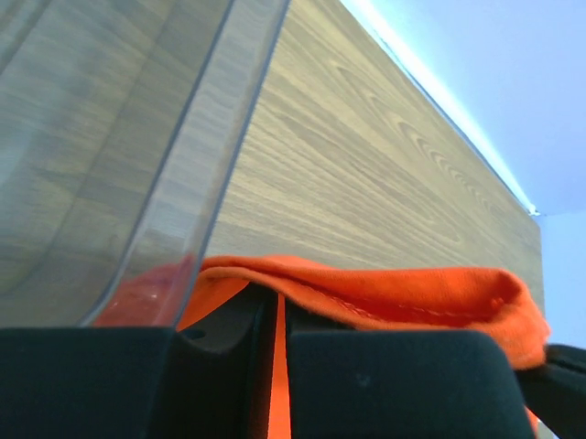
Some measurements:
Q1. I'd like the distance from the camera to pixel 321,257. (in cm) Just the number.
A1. 24.9

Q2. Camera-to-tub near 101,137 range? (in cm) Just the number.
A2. 15.9

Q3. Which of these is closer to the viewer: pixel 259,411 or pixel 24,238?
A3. pixel 259,411

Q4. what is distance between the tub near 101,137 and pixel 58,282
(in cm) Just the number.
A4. 6.5

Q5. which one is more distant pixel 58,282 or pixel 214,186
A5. pixel 214,186

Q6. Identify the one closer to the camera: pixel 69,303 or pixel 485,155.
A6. pixel 69,303

